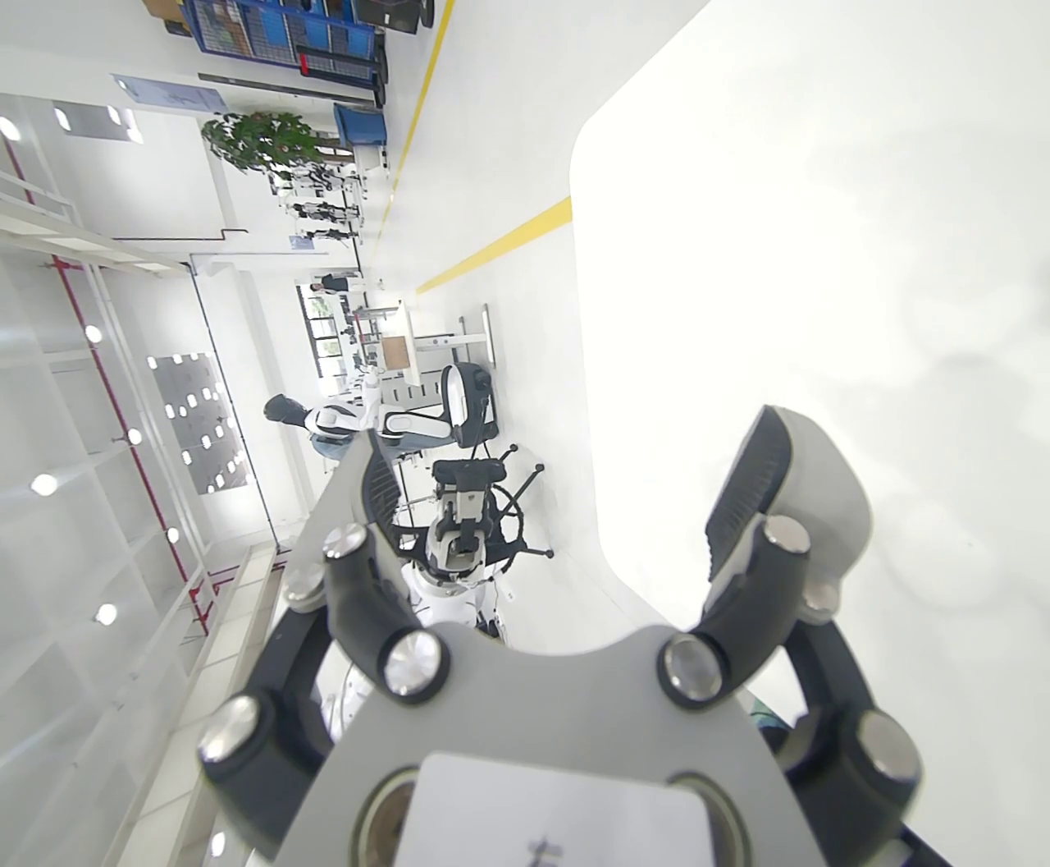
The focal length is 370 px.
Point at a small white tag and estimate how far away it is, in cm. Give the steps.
Pixel: (476, 811)
Edge pixels: (409, 809), (705, 809)
Apparent span = 705 - 409 = 296 px
Actual span ~ 3.6 cm
Depth = focal length * actual span / apparent span = 370 * 3.6 / 296 = 4.5 cm
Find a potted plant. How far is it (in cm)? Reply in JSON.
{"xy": [260, 139], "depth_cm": 416.2}
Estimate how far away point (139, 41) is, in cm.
329.3
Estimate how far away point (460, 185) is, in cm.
271.2
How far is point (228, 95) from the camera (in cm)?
386.5
